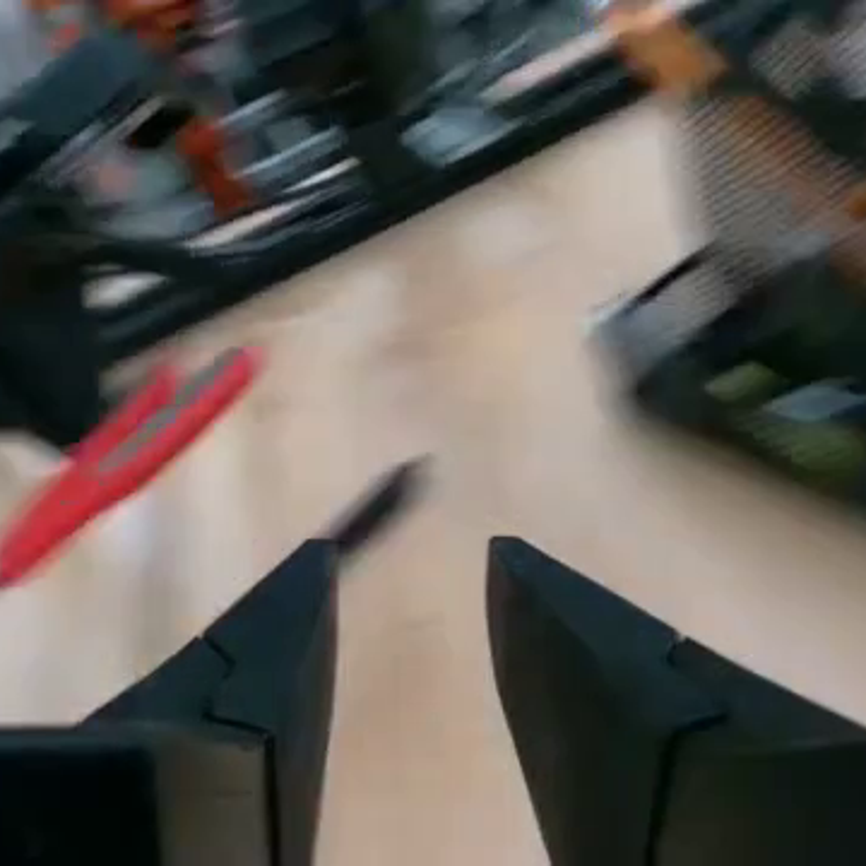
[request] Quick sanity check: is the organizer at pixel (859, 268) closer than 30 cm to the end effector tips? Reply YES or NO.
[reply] YES
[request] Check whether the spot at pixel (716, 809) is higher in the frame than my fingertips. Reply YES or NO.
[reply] NO
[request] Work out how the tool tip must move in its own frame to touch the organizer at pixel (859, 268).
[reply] right 14.4 cm, up 2.3 cm and forward 13.5 cm
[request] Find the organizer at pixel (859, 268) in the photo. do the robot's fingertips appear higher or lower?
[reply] lower
